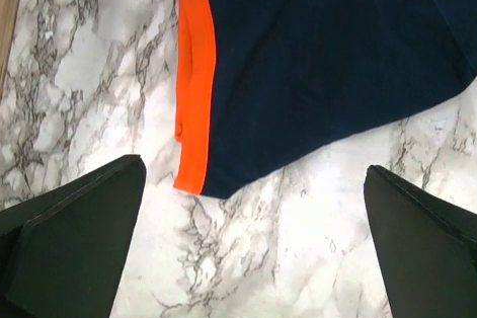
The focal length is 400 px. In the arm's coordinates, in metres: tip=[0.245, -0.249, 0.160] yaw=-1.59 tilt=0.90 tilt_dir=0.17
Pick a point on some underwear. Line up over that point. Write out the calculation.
Underwear: pixel (345, 12)
Spot straight below the gripper: (297, 152)
Gap right in the image ≈ 0.033 m
Gap up in the image ≈ 0.095 m
Image right, in the arm's axes = (cos(yaw), sin(yaw)) = (cos(-1.59), sin(-1.59)) = (-0.019, -1.000)
Image up, in the arm's axes = (-sin(yaw), cos(yaw)) = (1.000, -0.019)
Move = gap right × image right + gap up × image up = 0.033 × (-0.019, -1.000) + 0.095 × (1.000, -0.019) = (0.094, -0.035) m
New position = tip + move = (0.245, -0.249) + (0.094, -0.035) = (0.339, -0.284) m
Length of the move = √(0.094² + (-0.035)²) = 0.100 m
Lined up already (within 0.02 m)? 0.100 ≥ 0.02, so no
